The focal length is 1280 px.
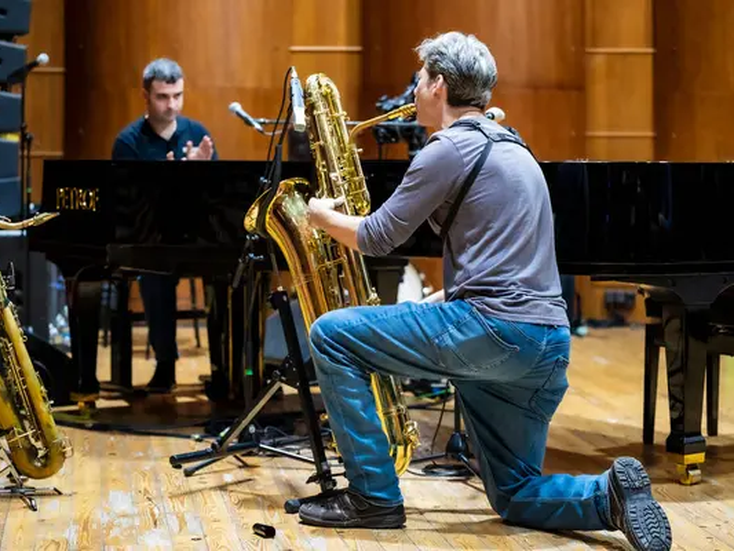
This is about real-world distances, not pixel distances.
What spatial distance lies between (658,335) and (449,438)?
910mm

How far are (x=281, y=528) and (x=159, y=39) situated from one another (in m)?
5.35

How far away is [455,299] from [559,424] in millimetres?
2062

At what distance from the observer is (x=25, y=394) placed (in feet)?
14.2

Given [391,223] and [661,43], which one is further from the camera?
[661,43]

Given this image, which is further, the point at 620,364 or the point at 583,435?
the point at 620,364

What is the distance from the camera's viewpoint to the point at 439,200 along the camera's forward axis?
3.67m

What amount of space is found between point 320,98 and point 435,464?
1456 millimetres

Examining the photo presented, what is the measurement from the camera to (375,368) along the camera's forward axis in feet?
12.3

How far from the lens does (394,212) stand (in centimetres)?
368

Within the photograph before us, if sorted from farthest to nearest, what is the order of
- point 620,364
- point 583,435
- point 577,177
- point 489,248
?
point 620,364
point 583,435
point 577,177
point 489,248

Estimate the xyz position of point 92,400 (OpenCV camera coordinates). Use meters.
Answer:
(-1.20, 0.55, 5.59)

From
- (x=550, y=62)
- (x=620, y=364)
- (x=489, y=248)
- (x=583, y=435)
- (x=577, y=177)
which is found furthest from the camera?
(x=550, y=62)

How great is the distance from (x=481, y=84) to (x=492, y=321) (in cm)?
70

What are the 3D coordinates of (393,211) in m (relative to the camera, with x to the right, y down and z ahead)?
(0.08, -0.18, 3.68)

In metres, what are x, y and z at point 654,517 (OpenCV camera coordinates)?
(0.79, 0.67, 3.54)

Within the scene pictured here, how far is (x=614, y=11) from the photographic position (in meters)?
9.07

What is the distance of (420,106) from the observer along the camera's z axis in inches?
151

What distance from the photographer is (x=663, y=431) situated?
5468 mm

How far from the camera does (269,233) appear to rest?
4.16 m

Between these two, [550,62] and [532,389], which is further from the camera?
[550,62]

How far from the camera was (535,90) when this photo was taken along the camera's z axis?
8635 millimetres

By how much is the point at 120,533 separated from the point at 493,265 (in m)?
1.39
